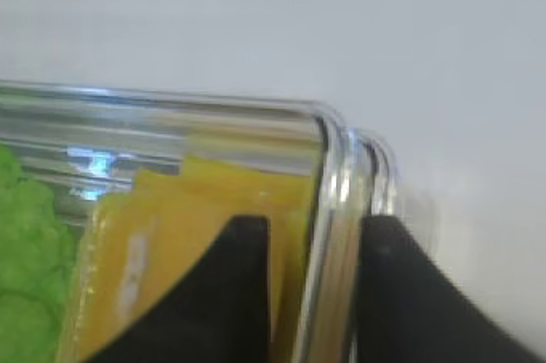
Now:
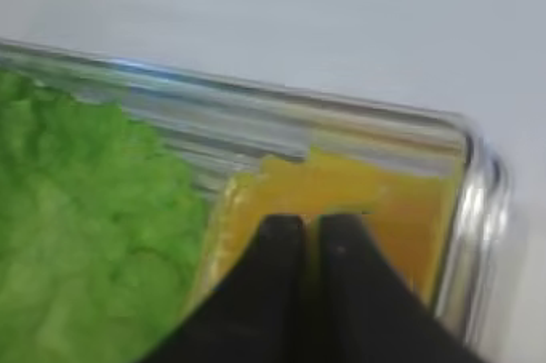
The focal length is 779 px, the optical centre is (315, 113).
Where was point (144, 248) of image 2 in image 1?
[9, 291]
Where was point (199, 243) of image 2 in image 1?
[67, 279]
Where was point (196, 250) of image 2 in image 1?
[64, 287]
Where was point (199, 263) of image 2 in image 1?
[68, 301]
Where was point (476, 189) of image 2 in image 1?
[341, 181]
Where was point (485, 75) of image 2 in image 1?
[380, 56]
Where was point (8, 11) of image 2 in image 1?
out of view
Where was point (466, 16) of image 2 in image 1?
out of view
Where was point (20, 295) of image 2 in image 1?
out of view
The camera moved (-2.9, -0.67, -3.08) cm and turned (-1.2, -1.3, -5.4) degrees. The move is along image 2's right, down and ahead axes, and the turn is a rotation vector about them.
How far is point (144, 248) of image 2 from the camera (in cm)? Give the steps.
Same point in image 1: (9, 291)
Lens distortion: small
With the camera's turn undone = (9, 291) rotated by (1.2, 1.3, 5.4) degrees = (16, 244)
Parallax in x = 16 − 144 = -128 px
Pixels from centre = 16 − 315 = -299 px
Depth = (focal length × move right − pixels from centre × move ahead) ÷ parallax = (779 × (-2.9) − (-299) × (-3.08)) ÷ (-128) = (-2259.1 − 920.92) ÷ (-128) = -3180.02 ÷ (-128) = 24.8 cm
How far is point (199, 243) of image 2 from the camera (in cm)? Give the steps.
Same point in image 1: (67, 279)
Lens distortion: small
With the camera's turn undone = (67, 279) rotated by (1.2, 1.3, 5.4) degrees = (74, 238)
Parallax in x = 74 − 199 = -125 px
Pixels from centre = 74 − 315 = -241 px
Depth = (focal length × move right − pixels from centre × move ahead) ÷ parallax = (779 × (-2.9) − (-241) × (-3.08)) ÷ (-125) = (-2259.1 − 742.28) ÷ (-125) = -3001.38 ÷ (-125) = 24.0 cm
